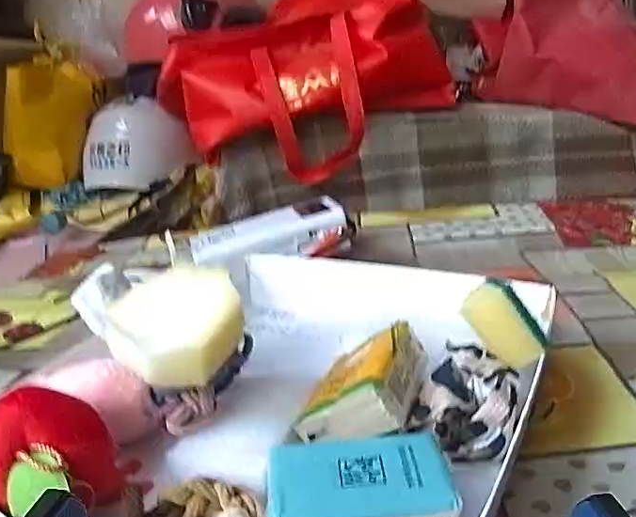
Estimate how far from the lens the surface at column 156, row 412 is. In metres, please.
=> About 0.266 metres from the camera.
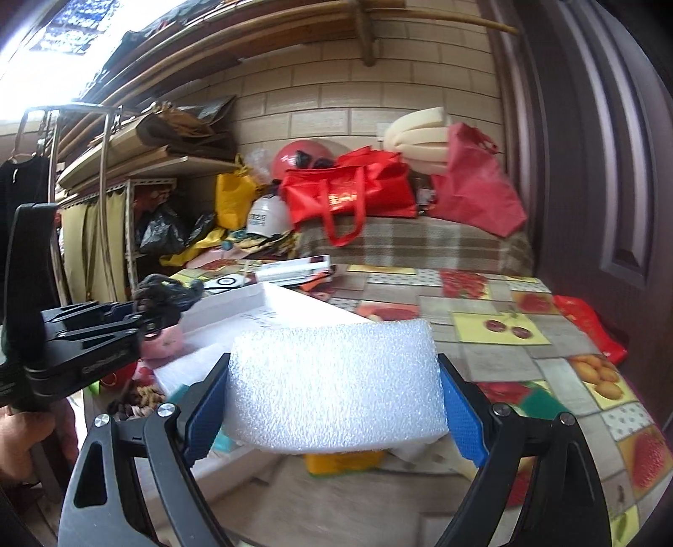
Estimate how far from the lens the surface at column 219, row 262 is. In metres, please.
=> About 0.676 metres from the camera.
